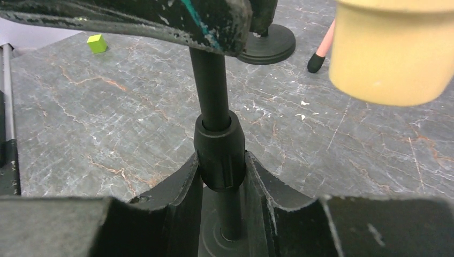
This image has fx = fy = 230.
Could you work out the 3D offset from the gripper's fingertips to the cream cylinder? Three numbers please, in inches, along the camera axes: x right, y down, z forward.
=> (1.4, -1.2, -4.1)
